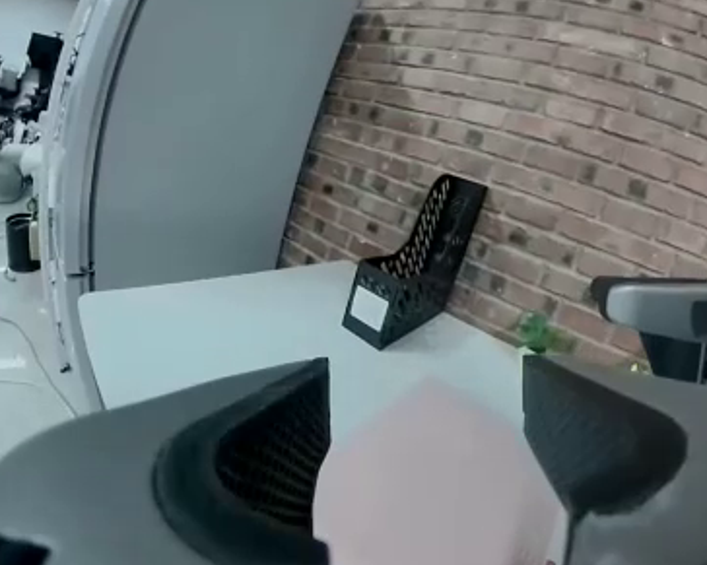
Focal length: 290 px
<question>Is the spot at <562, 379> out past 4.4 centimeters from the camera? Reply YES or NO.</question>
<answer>YES</answer>
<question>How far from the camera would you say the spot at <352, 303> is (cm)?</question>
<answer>49.3 centimeters</answer>
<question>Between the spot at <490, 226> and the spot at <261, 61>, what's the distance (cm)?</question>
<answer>62.2 centimeters</answer>
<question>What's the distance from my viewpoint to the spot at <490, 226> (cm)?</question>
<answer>56.6 centimeters</answer>
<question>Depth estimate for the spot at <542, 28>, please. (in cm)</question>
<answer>38.8 centimeters</answer>
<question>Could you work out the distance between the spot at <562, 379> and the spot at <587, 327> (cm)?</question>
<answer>58.5 centimeters</answer>
